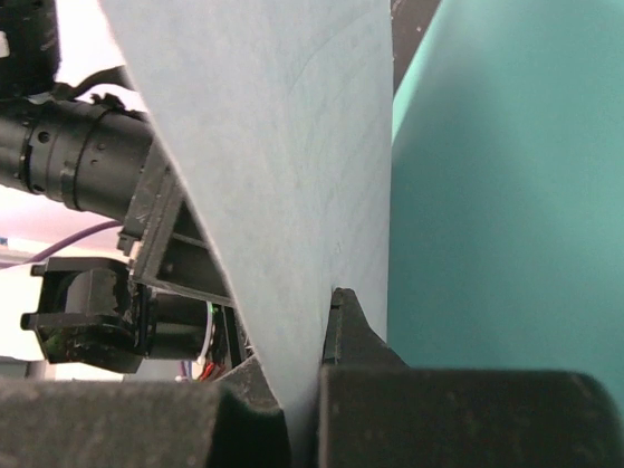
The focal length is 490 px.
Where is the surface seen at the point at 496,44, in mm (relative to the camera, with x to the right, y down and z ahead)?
(79, -81, 201)

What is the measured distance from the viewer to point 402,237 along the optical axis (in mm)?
237

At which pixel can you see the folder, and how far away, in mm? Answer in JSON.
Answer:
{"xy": [608, 192], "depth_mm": 144}

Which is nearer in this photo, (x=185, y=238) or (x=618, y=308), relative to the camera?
(x=618, y=308)

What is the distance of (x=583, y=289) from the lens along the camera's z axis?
0.15 m

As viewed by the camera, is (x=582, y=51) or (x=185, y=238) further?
(x=185, y=238)

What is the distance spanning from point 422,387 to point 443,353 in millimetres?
177

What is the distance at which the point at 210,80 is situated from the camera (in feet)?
0.22

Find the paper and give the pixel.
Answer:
[274,136]

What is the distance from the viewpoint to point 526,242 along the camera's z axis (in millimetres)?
169

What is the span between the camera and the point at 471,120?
206 millimetres

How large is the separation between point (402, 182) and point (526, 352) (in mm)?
110

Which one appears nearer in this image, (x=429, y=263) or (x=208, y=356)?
(x=429, y=263)

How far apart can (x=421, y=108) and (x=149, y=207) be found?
14.2 centimetres

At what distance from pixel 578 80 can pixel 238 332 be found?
1.168ft

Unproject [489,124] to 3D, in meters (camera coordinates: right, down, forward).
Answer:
(0.074, -0.046, 0.196)

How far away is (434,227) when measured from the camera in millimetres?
216

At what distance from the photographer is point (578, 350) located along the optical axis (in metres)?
0.14

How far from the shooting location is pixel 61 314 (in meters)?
0.38
